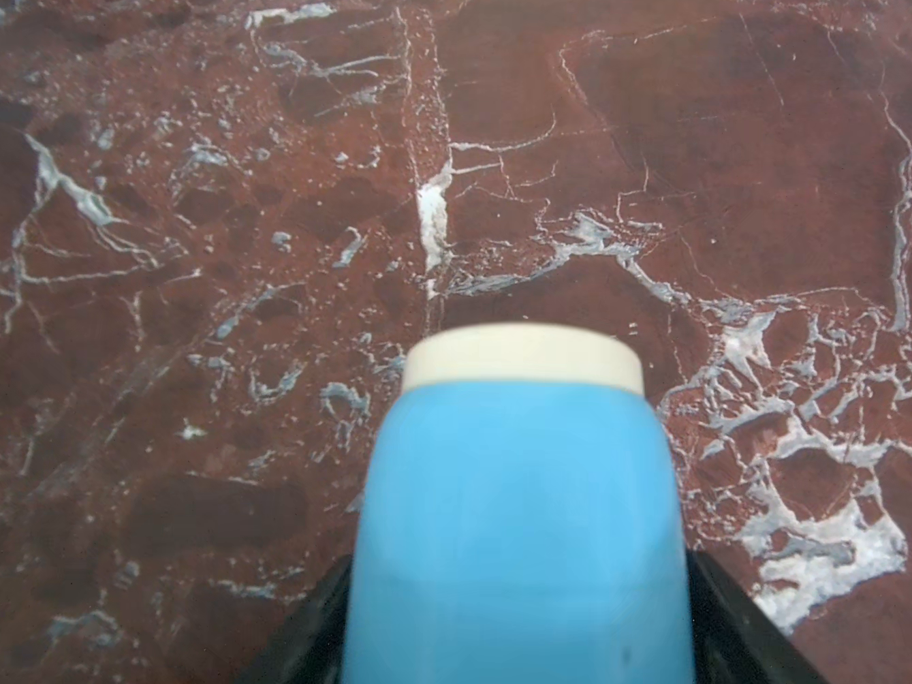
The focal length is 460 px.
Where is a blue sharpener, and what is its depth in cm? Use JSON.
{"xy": [516, 526], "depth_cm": 6.4}
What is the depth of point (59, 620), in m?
0.130
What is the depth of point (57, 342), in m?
0.155
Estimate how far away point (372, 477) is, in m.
0.075
